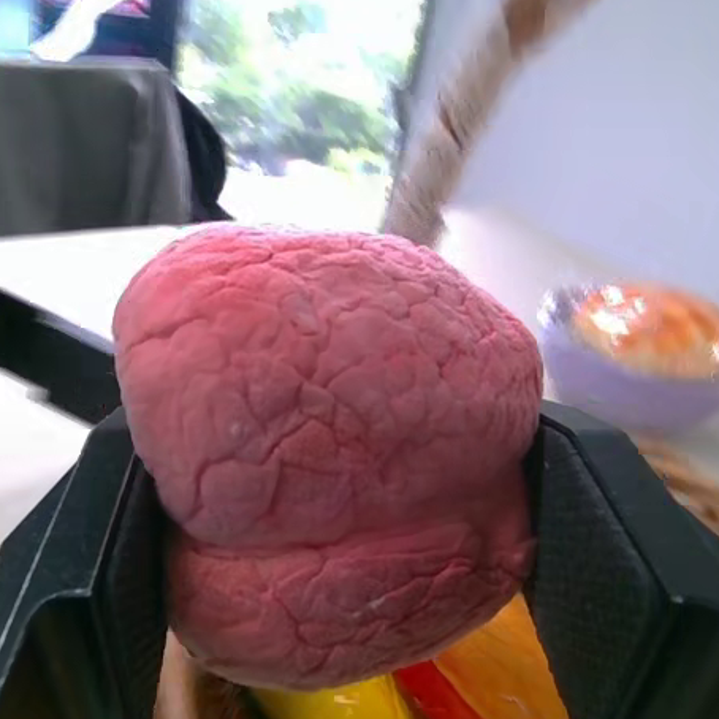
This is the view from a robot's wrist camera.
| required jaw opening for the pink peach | 0.048 m. |
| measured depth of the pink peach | 0.068 m. |
